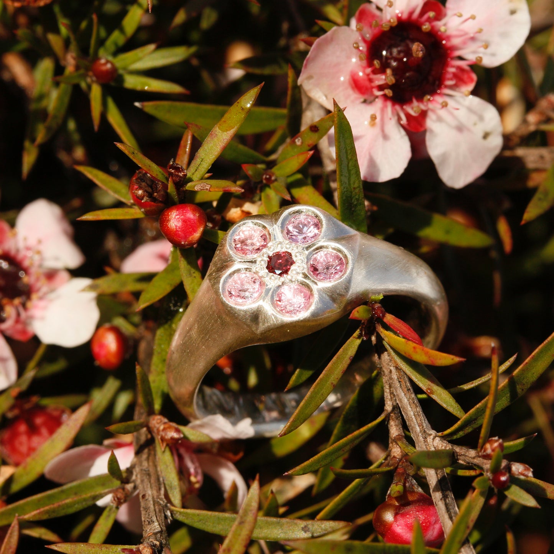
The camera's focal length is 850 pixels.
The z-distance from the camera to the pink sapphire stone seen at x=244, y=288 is 6.1 cm.
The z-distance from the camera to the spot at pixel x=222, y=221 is 6.9 cm.
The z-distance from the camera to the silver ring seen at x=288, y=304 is 6.0 cm.
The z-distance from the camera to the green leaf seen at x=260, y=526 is 6.1 cm.
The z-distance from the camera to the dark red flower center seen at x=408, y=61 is 7.4 cm.
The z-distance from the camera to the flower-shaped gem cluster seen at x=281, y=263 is 6.1 cm.
